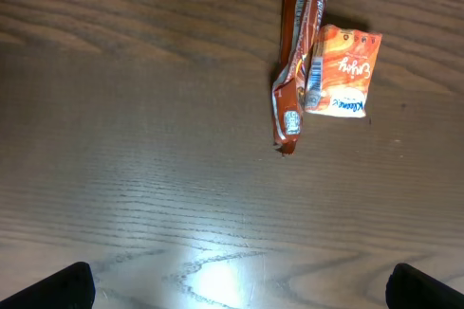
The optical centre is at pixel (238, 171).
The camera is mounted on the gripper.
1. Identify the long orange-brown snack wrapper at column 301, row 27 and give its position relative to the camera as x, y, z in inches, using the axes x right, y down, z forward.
(1.9, -4.5, 9.7)
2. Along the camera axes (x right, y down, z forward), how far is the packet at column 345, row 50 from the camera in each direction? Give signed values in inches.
(3.5, -4.0, 10.1)
